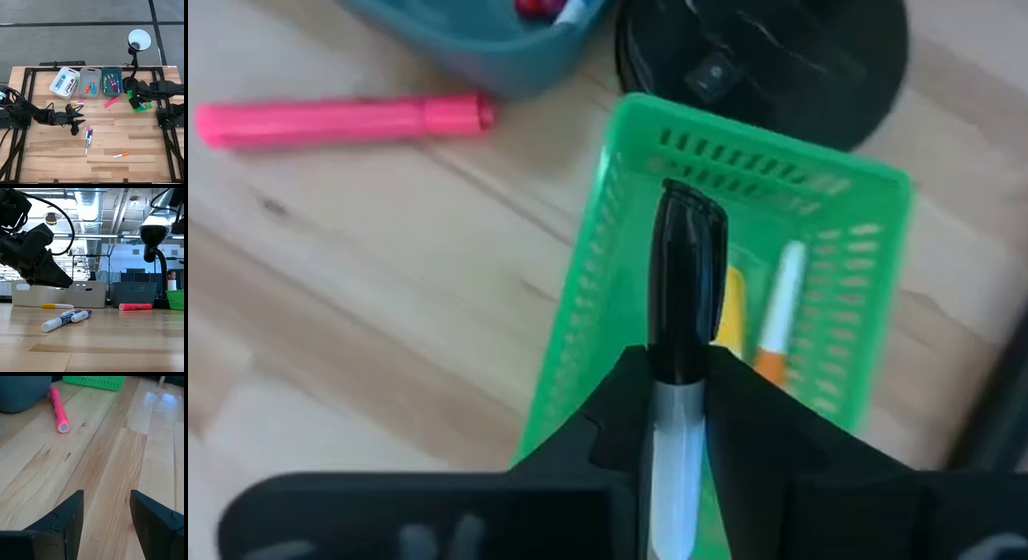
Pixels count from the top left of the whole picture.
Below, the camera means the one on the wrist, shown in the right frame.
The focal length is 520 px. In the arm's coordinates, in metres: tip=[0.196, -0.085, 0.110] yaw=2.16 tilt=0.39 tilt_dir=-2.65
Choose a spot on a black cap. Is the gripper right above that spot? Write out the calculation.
Black cap: at (677, 281)
Where the gripper would land: (678, 364)
Error right in the picture ≈ -0.003 m
Error up in the picture ≈ 0.017 m
Picture right, in the arm's axes = (cos(yaw), sin(yaw)) = (cos(2.16), sin(2.16)) = (-0.556, 0.831)
Picture up, in the arm's axes = (-sin(yaw), cos(yaw)) = (-0.831, -0.556)
Move = error right * picture right + error up * picture up = -0.003 * (-0.556, 0.831) + 0.017 * (-0.831, -0.556) = (-0.012, -0.012) m
Goal = tip + move = (0.196, -0.085) + (-0.012, -0.012) = (0.184, -0.097) m
Length of the move = sqrt((-0.012)^2 + (-0.012)^2) = 0.017 m
Lined up (within 0.02 m)? 0.017 < 0.02, so yes
